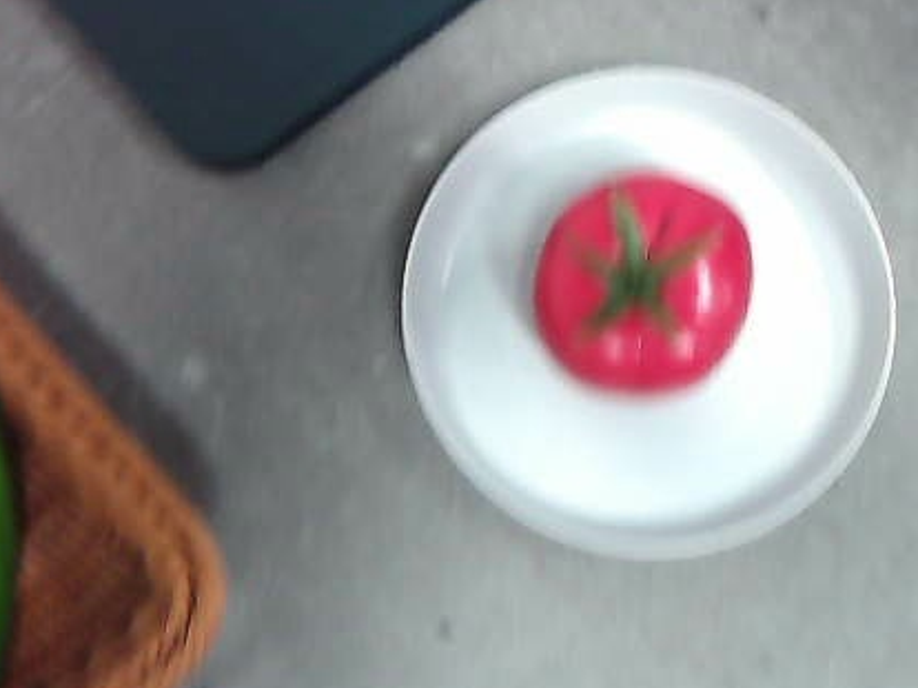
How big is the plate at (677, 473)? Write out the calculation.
Actual span ≈ 18.8 cm
Edges: (402, 312), (894, 312)
Span in the image = 894 − 402 = 492 px
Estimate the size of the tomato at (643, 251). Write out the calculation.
Actual span ≈ 7.3 cm
Edges: (643, 174), (643, 391)
Span in the image = 391 − 174 = 217 px
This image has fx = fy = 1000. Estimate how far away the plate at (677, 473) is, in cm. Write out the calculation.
Distance = focal length × actual span / span in the image = 1000 × 18.8 / 492 = 38.2 cm
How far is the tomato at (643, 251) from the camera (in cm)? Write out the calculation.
Distance = focal length × actual span / span in the image = 1000 × 7.3 / 217 = 33.6 cm
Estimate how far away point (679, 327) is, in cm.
34.1
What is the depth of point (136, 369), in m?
0.381
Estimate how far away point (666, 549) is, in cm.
38.6
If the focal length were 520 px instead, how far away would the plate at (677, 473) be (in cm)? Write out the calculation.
Distance = focal length × actual span / span in the image = 520 × 18.8 / 492 = 19.9 cm
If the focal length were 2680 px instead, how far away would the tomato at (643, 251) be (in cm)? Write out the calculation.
Distance = focal length × actual span / span in the image = 2680 × 7.3 / 217 = 90.2 cm
